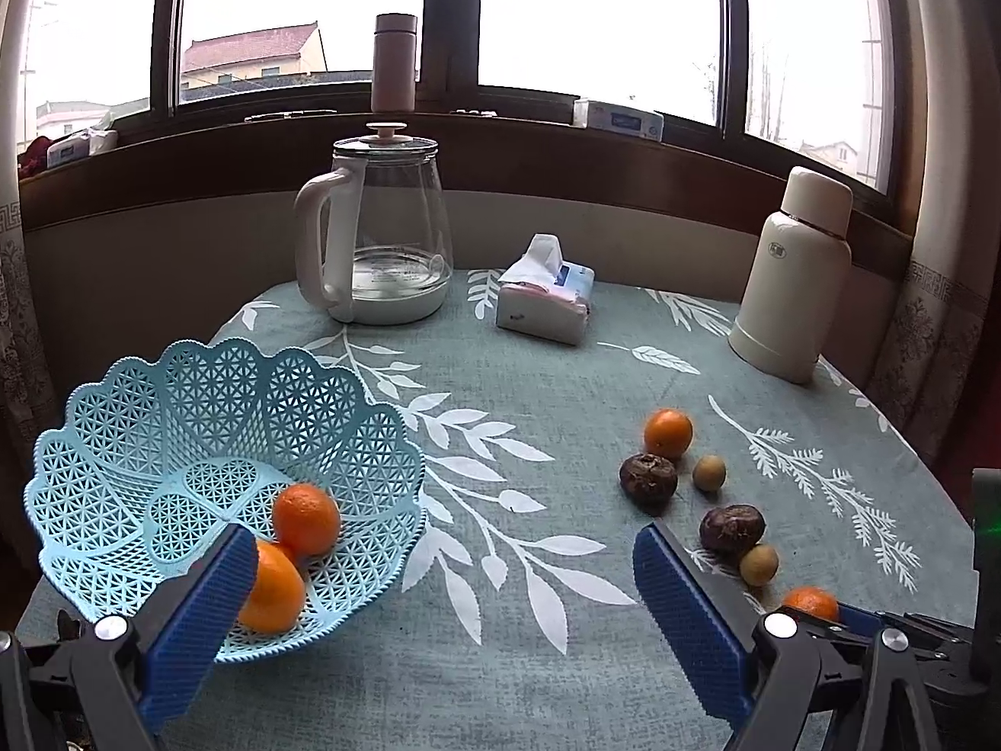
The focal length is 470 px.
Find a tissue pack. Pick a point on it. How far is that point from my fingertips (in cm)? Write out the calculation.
Where the fingertips would meet: at (441, 520), depth ≈ 13.1 cm
Tissue pack: at (545, 291), depth ≈ 45.9 cm
Forward = object depth - fingertip depth = 45.9 - 13.1 = 32.8 cm
Right of the fingertips ≈ 10.5 cm
Down from the fingertips ≈ -14.2 cm
Straight-line distance = √(forward² + right² + down²) = √(32.8² + 10.5² + (-14.2)²) = 37.3 cm
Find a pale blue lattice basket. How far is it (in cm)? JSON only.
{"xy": [177, 446], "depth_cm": 27.2}
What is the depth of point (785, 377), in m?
0.45
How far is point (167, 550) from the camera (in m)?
0.22
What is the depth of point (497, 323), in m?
0.49
